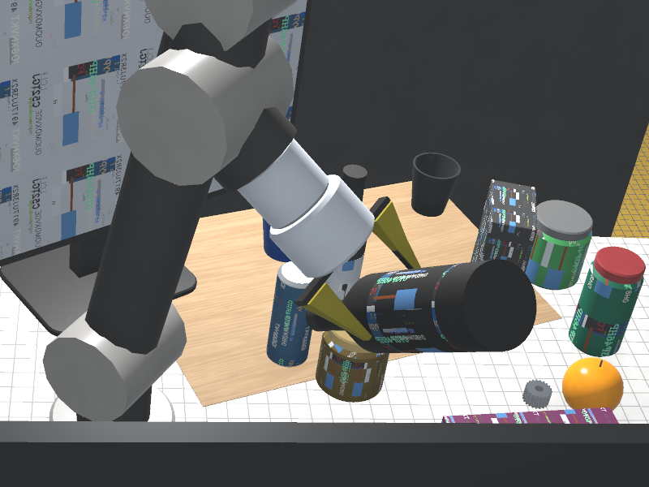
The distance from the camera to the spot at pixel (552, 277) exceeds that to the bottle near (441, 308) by 0.73 m.
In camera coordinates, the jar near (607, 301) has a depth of 1.63 m.
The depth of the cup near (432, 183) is 1.85 m.
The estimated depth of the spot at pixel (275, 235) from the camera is 1.11 m.
